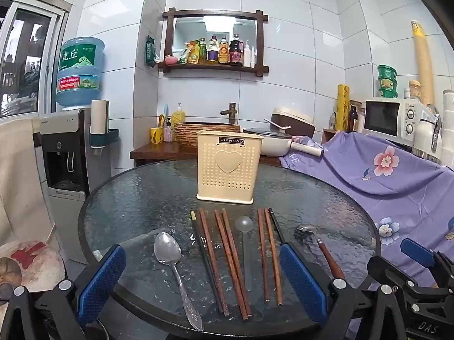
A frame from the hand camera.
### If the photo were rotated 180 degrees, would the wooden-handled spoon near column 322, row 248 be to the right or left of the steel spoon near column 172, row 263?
Left

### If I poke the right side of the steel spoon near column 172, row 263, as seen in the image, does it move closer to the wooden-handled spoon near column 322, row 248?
No

